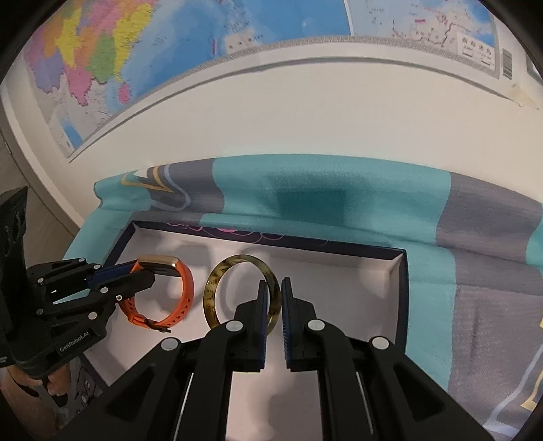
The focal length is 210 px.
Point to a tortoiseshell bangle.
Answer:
(212, 288)

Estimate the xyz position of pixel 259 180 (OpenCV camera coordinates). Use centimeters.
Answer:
(-1.4, -5.7, 21.5)

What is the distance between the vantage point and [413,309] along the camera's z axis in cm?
12.1

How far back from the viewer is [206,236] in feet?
0.616

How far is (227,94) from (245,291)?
0.185 metres

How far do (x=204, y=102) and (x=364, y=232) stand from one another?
0.698 ft

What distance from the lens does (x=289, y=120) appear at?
0.172 m

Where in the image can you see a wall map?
[170,51]

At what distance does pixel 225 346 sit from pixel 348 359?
44 millimetres

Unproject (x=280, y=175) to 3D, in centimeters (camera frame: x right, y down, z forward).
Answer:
(0.8, -5.9, 20.3)

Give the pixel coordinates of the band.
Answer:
(187, 288)

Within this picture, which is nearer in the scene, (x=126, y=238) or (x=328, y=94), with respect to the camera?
(x=328, y=94)

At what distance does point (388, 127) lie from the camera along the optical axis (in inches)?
5.58

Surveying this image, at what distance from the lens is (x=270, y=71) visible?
137mm

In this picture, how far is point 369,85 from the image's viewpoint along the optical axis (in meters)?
0.120

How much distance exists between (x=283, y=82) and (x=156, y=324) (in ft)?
0.718

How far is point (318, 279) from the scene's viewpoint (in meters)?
0.156

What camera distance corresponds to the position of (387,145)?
0.155 m

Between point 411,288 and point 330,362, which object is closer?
point 330,362
